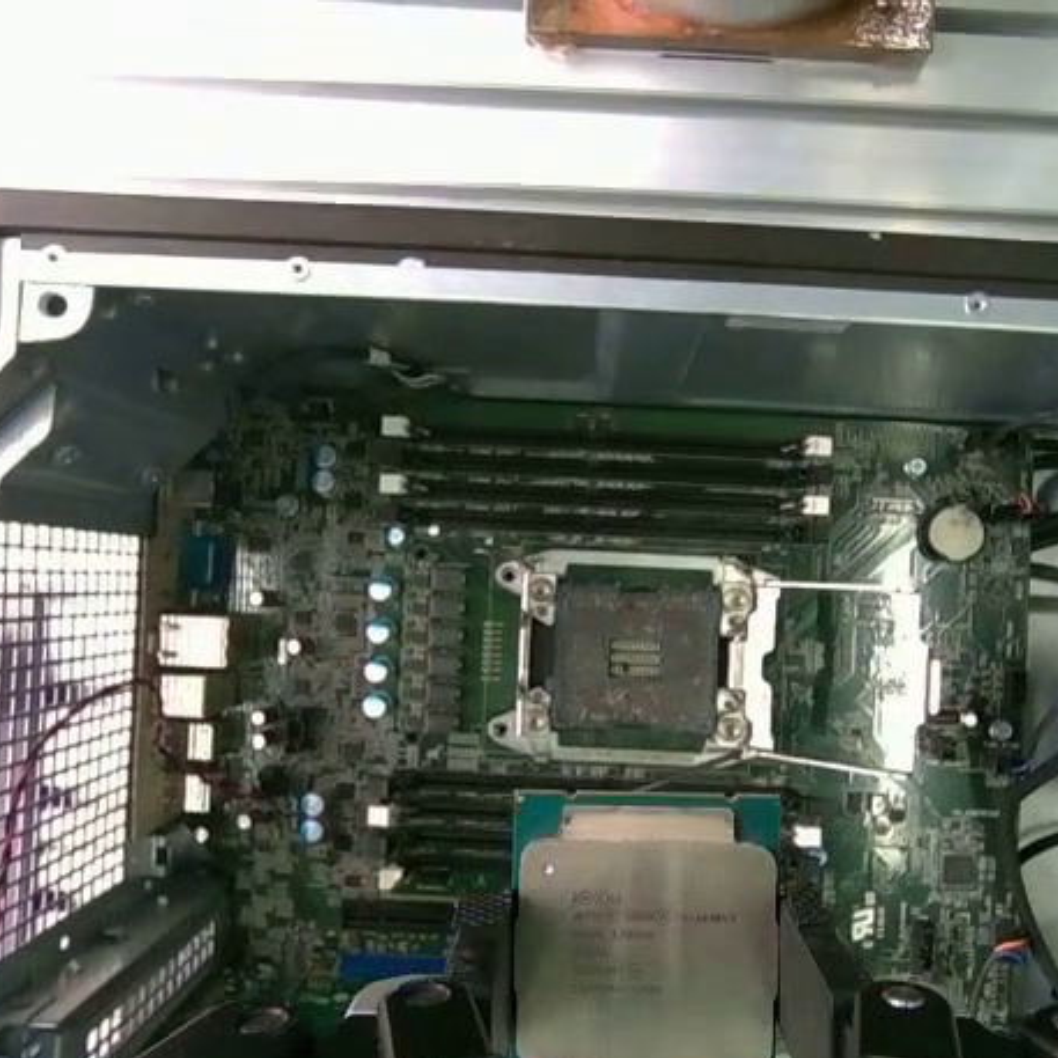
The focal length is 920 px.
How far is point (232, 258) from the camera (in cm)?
18.6
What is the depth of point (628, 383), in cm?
30.0
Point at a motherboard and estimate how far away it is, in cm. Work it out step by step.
Position in the image: (489, 603)
Opposite edges: (223, 708), (1021, 688)
Apparent span = sqrt((1021 - 223)^2 + (708 - 688)^2) = 798 px
Actual span: about 28.8 cm
Distance from the camera = focal length * actual span / apparent span = 920 * 28.8 / 798 = 33.2 cm
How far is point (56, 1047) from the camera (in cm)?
22.3
